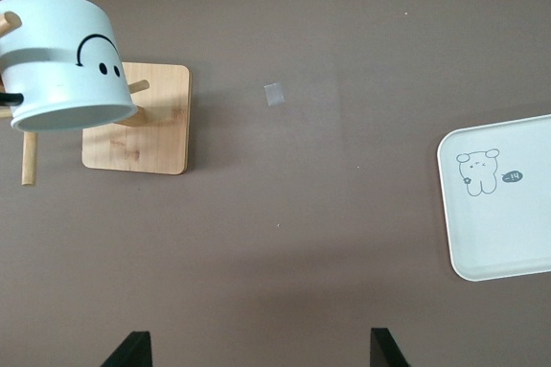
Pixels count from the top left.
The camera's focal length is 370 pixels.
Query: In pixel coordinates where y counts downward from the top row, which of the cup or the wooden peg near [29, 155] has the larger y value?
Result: the wooden peg
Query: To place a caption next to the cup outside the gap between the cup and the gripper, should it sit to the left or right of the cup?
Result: left
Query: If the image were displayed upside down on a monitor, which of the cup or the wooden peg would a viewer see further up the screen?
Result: the wooden peg
